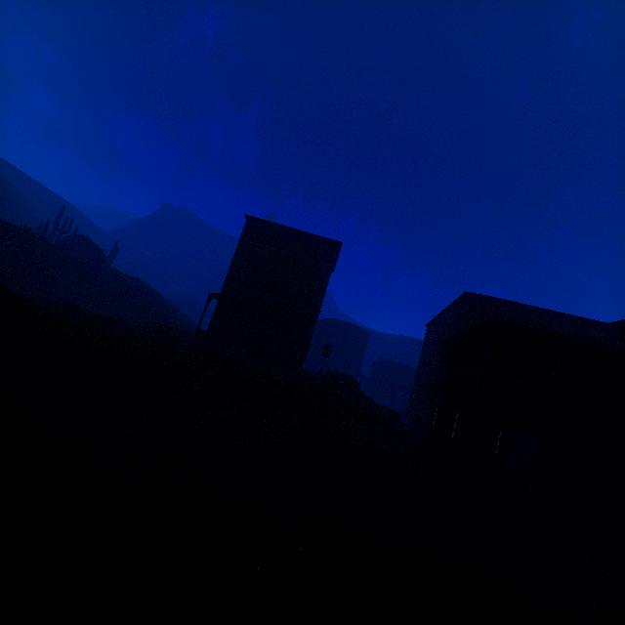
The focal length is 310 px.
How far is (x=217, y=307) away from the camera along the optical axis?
25.1m

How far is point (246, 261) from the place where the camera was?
25781 mm

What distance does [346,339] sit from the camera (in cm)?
5303

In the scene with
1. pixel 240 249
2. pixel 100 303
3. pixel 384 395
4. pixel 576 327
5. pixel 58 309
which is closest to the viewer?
pixel 58 309

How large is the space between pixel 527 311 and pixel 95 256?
47514 millimetres

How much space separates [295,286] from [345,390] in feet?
29.9

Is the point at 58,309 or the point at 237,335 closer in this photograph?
the point at 58,309

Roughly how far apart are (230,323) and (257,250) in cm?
643

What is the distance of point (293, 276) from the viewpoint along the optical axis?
84.1ft

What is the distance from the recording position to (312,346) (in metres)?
56.7

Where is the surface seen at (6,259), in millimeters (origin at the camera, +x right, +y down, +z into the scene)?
(-24553, -4268, 25062)

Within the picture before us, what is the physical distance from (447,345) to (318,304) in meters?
10.1

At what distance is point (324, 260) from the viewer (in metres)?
25.9

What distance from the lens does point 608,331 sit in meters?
20.3

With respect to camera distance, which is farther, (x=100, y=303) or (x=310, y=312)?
(x=100, y=303)

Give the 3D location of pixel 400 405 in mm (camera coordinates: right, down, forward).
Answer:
(14865, 15687, 52562)

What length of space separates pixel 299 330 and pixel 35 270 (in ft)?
76.2

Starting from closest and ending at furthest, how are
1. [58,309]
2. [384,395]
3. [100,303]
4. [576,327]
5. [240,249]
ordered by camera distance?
[58,309]
[576,327]
[240,249]
[100,303]
[384,395]

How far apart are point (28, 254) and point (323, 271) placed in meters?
25.4

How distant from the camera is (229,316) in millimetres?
25047

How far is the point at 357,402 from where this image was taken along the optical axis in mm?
22016

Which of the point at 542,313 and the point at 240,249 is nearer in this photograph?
the point at 542,313

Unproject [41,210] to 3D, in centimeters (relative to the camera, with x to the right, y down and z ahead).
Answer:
(-6683, -2517, 7706)
